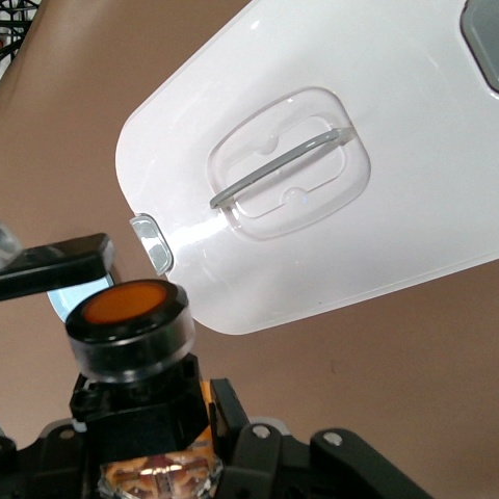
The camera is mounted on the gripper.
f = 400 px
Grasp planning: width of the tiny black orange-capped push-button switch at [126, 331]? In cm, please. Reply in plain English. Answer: The width across the tiny black orange-capped push-button switch at [126, 331] works out to 3.6 centimeters.
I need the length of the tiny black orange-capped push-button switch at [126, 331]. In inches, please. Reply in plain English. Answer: The real-world length of the tiny black orange-capped push-button switch at [126, 331] comes to approximately 2.1 inches.
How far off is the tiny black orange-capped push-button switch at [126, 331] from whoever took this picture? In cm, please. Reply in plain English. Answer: Seen from the camera, the tiny black orange-capped push-button switch at [126, 331] lies at a depth of 10.5 centimeters.
